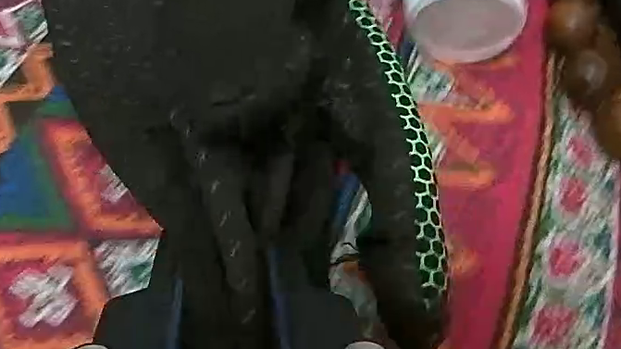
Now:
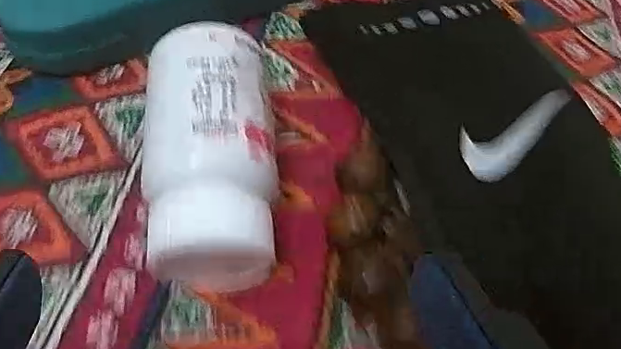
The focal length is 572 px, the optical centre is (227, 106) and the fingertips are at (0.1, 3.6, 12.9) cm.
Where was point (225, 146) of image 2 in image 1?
out of view
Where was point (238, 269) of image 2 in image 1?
[490, 34]
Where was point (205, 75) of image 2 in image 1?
out of view
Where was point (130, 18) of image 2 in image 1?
out of view
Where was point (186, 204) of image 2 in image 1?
out of view
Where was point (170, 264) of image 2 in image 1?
[430, 16]
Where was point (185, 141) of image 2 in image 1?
out of view
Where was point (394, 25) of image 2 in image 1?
out of view
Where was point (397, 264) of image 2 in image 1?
[610, 64]
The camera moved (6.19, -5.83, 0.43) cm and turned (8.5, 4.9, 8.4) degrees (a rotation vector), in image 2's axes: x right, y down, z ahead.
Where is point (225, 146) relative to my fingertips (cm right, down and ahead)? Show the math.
Match in image 1: out of view, so can't triangulate
Depth by eye ≈ 17.2 cm
Right of the camera = (x - centre x) × depth / focal length = (225 - 227) × 17.2 / 572 = -0.1 cm
Down from the camera = (y - centre y) × depth / focal length = (146 - 106) × 17.2 / 572 = 1.2 cm
From the fingertips = (right, down, depth) - fingertips = (-0.1, 1.2, 17.2) - (0.1, 3.6, 12.9) = (-0.2, -2.4, 4.3) cm
Would the fingertips close on that exact spot? no
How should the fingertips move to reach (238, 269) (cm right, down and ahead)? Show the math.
Match in image 1: (490, 34)
Lens distortion: too large to triangulate
Depth by eye ≈ 17.0 cm
Right of the camera ≈ 0.3 cm
Down from the camera ≈ 5.0 cm
From the fingertips = (right, down, depth) - fingertips = (0.3, 5.0, 17.0) - (0.1, 3.6, 12.9) = (0.2, 1.4, 4.1) cm
Would the fingertips close on that exact spot? no
